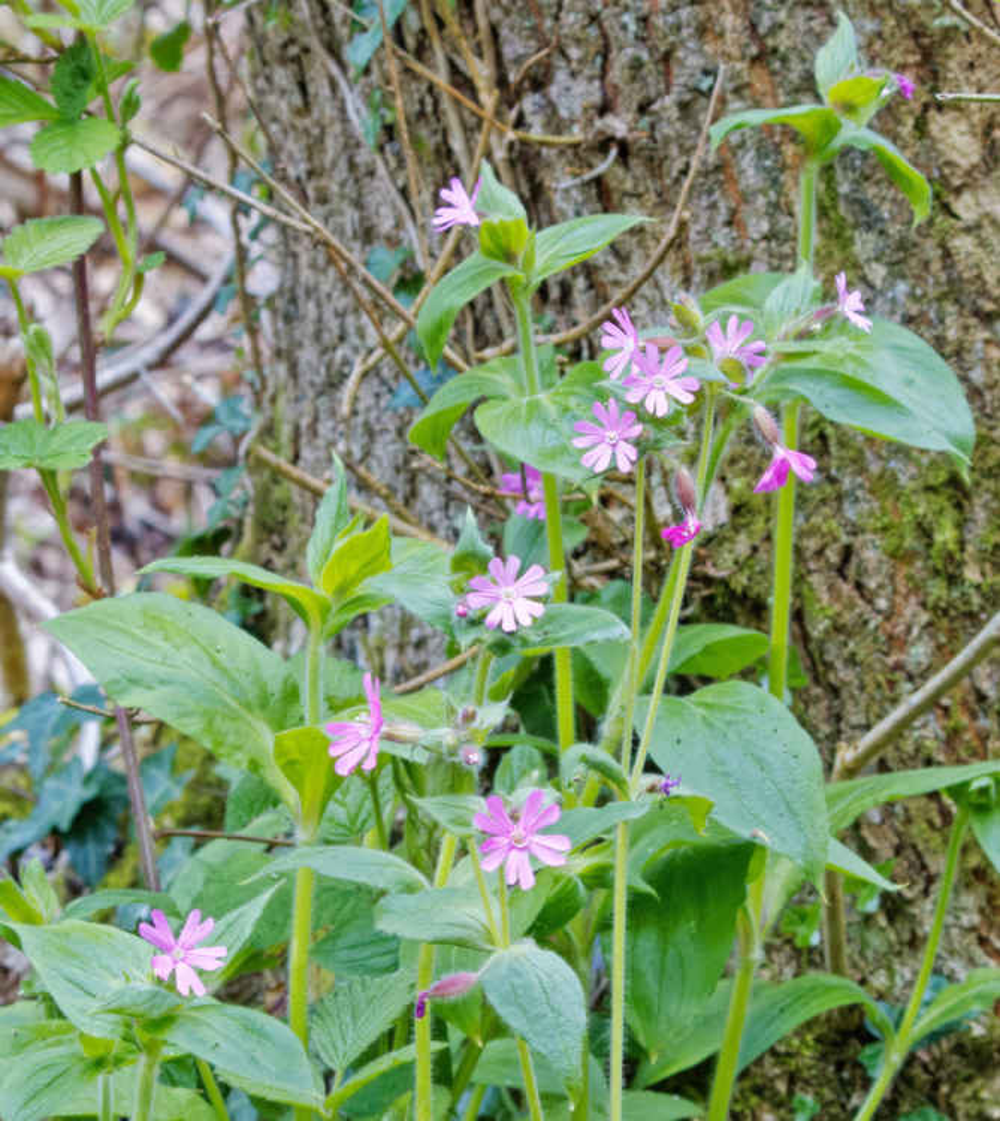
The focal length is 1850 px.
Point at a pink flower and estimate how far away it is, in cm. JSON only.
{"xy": [357, 734], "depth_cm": 39.8}
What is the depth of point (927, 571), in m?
0.592
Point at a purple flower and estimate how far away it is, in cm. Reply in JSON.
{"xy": [520, 837], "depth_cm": 38.7}
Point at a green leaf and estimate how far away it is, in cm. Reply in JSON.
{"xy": [187, 673], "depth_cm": 46.7}
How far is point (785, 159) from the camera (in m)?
0.597
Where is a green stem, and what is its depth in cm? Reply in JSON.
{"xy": [550, 522], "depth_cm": 50.1}
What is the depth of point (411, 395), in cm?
67.3
